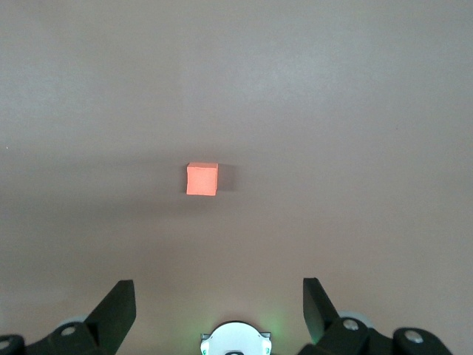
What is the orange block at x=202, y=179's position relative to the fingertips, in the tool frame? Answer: Left 59mm / up 8mm / forward 439mm
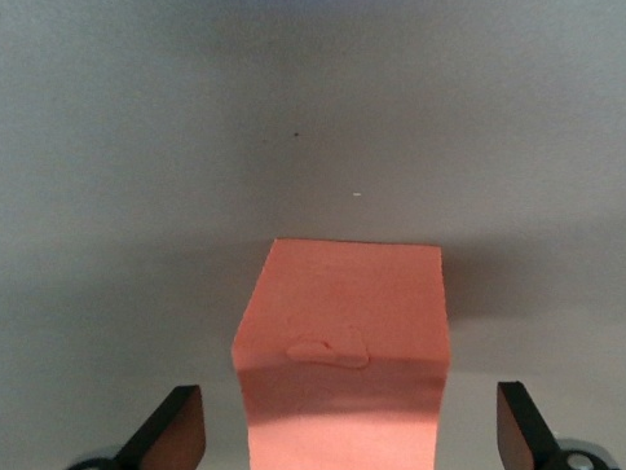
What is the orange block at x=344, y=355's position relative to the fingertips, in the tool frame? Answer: Left 1mm / up 22mm / back 20mm
